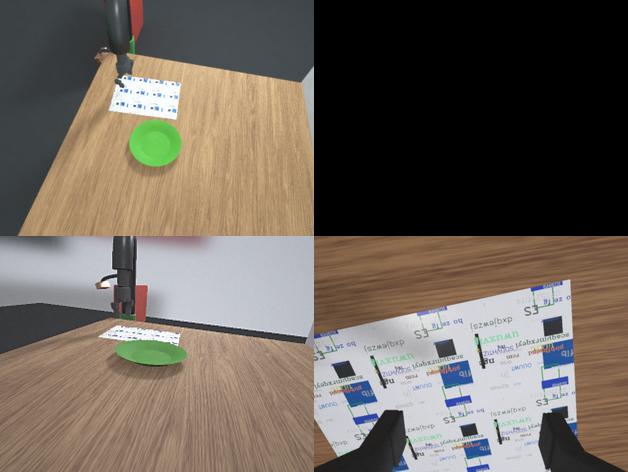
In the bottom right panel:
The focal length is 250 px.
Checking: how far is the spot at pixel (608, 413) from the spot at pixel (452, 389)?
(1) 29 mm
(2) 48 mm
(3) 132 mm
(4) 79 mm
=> (3) 132 mm
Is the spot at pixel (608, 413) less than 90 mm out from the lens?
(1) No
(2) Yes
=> (1) No
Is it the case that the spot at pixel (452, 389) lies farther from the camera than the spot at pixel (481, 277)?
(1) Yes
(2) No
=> (1) Yes
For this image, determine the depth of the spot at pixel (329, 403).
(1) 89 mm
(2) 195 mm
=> (2) 195 mm
